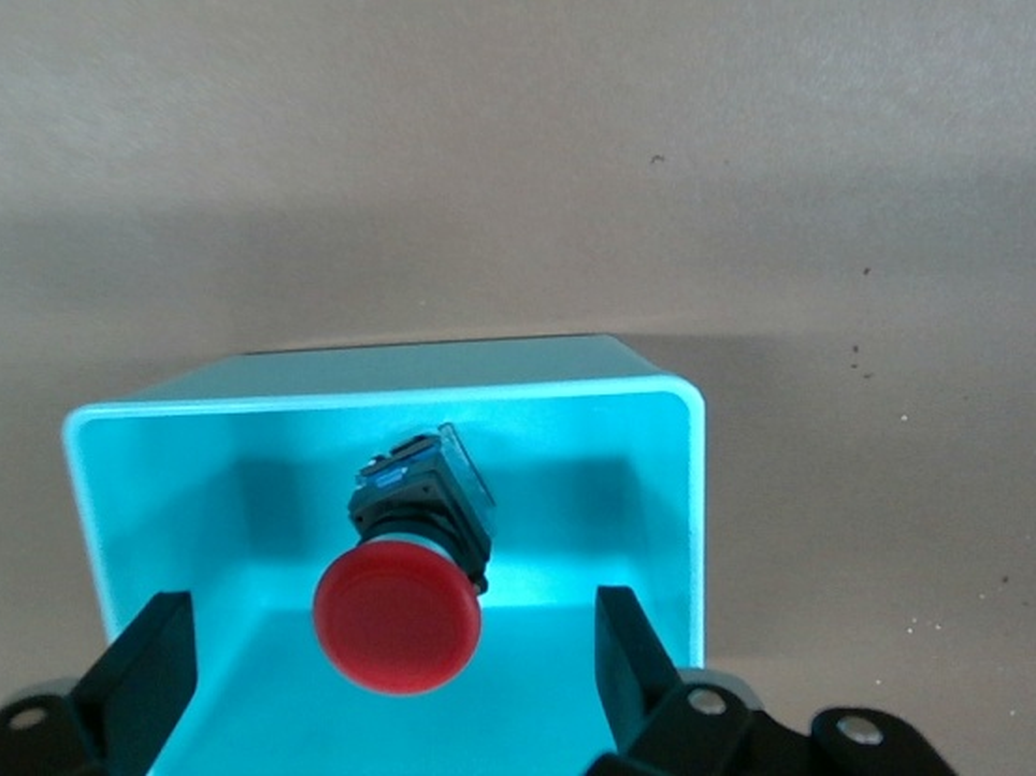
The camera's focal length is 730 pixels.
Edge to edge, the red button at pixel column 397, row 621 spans 3.6 centimetres.
